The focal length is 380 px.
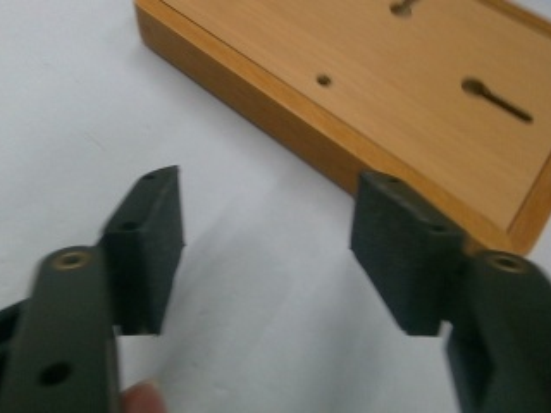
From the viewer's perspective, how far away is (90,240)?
12.2 cm

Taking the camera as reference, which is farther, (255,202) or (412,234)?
(255,202)

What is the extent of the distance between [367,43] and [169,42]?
8.1 centimetres

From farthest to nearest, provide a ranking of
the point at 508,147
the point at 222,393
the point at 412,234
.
the point at 508,147, the point at 222,393, the point at 412,234

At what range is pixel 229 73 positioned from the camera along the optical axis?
141 millimetres

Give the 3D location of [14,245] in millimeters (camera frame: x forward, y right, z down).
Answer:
(118, -88, 13)

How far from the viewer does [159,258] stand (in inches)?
3.16

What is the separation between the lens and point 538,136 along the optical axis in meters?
0.141

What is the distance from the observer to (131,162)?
139mm

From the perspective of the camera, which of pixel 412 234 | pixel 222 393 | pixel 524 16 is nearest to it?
pixel 412 234

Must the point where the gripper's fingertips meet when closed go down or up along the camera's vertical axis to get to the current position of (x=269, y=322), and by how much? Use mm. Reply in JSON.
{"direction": "down", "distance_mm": 41}

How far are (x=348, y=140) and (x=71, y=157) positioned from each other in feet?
0.337

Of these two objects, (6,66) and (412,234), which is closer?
(412,234)

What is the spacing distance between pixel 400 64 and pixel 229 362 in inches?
4.94

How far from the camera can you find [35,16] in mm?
168

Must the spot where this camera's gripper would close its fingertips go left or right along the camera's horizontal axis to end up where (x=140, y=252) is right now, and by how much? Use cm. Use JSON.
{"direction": "left", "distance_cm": 2.2}

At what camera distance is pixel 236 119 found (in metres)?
0.156

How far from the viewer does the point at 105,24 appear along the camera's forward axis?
0.172 m

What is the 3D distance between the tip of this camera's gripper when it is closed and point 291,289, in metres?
0.038

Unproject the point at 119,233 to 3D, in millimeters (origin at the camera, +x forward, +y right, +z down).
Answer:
(71, -31, 5)

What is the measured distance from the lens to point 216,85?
0.152 meters

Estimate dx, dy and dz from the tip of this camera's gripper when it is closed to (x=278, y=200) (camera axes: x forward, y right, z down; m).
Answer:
(0.032, 0.005, 0.002)

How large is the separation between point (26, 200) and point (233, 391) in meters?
0.096

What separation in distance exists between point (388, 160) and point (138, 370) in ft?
0.336

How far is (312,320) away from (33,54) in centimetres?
16.3

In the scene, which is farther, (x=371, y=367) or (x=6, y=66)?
(x=6, y=66)

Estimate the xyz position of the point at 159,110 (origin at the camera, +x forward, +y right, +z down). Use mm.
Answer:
(152, -49, -40)
